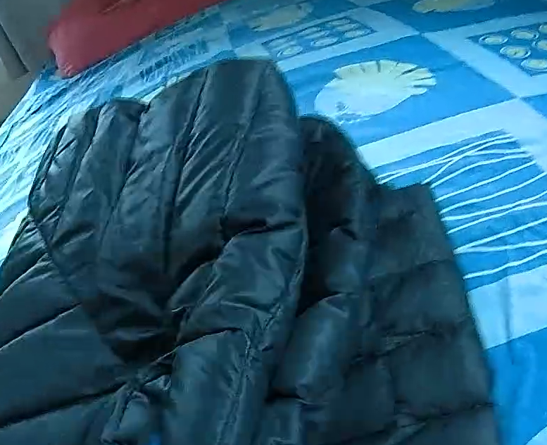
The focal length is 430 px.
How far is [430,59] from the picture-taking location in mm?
457

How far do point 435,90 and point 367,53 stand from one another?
146 millimetres

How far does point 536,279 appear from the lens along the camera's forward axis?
0.725 ft

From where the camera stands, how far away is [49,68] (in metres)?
1.434

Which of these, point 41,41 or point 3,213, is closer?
point 3,213

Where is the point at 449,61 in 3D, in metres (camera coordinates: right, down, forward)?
(0.199, -0.189, 0.443)

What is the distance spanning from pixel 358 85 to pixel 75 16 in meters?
1.242

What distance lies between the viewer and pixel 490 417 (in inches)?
6.68

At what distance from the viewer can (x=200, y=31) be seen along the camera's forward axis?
930 millimetres

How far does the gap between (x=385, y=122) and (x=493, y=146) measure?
0.349ft

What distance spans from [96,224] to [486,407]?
0.673 ft

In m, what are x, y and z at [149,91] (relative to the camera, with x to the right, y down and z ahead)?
(-0.206, -0.233, 0.712)

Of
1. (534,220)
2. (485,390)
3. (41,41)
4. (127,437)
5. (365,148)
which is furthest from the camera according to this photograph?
(41,41)

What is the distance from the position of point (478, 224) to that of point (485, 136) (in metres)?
0.105

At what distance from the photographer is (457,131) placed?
34.5 cm

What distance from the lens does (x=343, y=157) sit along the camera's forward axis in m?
0.215

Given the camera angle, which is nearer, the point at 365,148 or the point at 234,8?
the point at 365,148

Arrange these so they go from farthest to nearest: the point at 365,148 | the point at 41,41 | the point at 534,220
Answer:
the point at 41,41 > the point at 365,148 > the point at 534,220

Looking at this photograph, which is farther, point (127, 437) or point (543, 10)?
point (543, 10)

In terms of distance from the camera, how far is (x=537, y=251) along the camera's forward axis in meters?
0.234

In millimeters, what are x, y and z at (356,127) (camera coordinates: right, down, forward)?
(78, -91, 400)

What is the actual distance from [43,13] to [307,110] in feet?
4.941

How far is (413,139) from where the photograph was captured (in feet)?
1.172
